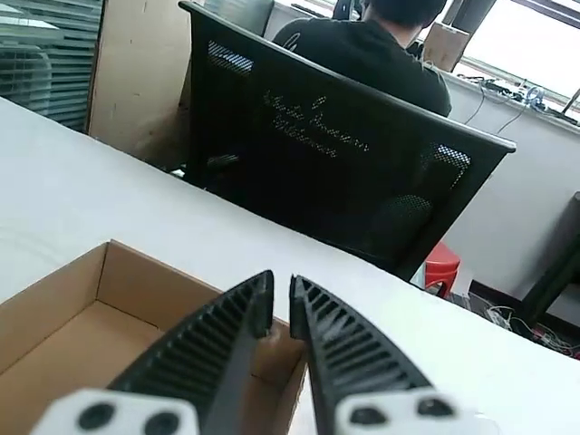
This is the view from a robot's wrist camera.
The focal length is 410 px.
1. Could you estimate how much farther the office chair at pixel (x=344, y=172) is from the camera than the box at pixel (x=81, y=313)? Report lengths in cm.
The office chair at pixel (x=344, y=172) sits 29.4 cm further back.
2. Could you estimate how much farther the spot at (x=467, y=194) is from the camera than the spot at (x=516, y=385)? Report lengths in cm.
The spot at (x=467, y=194) sits 16.9 cm further back.
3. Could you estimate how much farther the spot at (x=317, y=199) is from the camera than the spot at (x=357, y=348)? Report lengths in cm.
The spot at (x=317, y=199) sits 53.0 cm further back.
